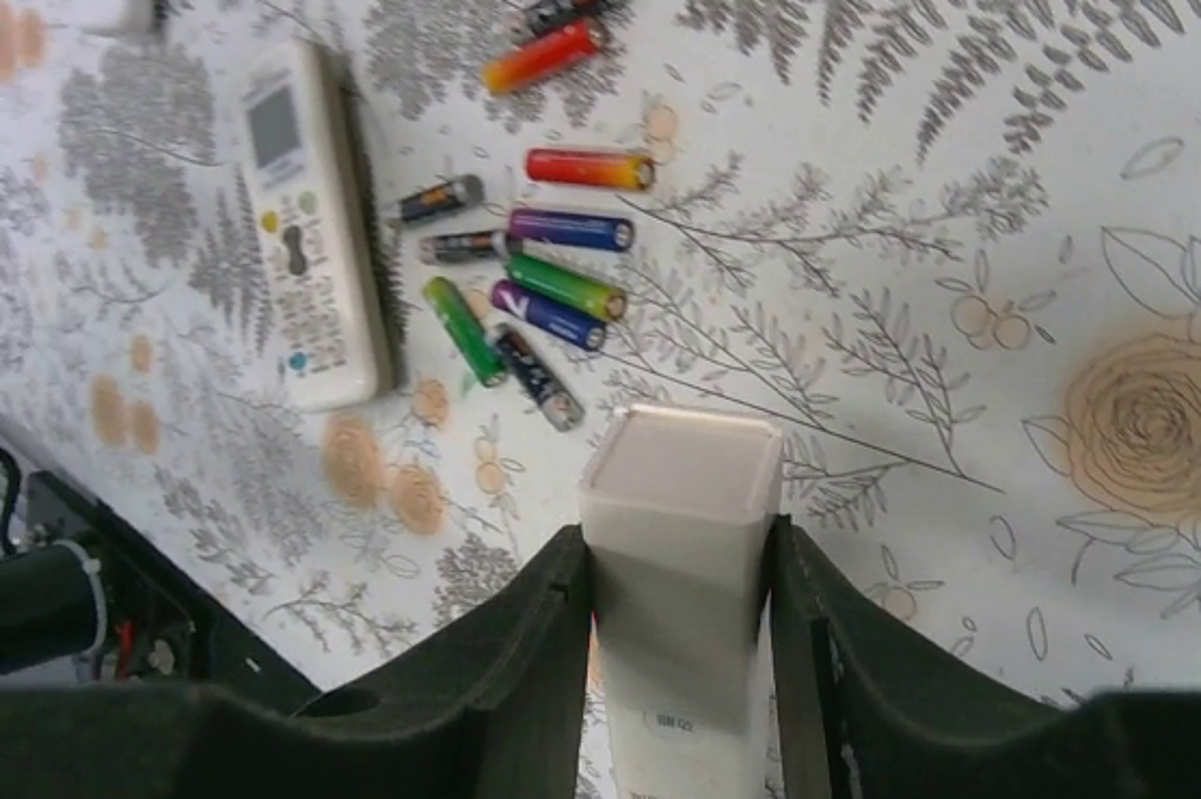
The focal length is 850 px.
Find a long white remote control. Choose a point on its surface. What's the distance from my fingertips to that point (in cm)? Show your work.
Where the fingertips would meet: pixel (684, 544), depth ≈ 14.9 cm
Long white remote control: pixel (299, 171), depth ≈ 30.2 cm
Ahead = object depth - fingertip depth = 30.2 - 14.9 = 15.3 cm
Right of the fingertips ≈ -13.9 cm
Down from the fingertips ≈ -11.3 cm
Distance = sqrt(ahead^2 + right^2 + down^2) = sqrt(15.3^2 + (-13.9)^2 + (-11.3)^2) = 23.6 cm
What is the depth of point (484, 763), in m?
0.068
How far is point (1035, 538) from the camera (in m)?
0.202
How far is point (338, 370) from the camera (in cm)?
30.5
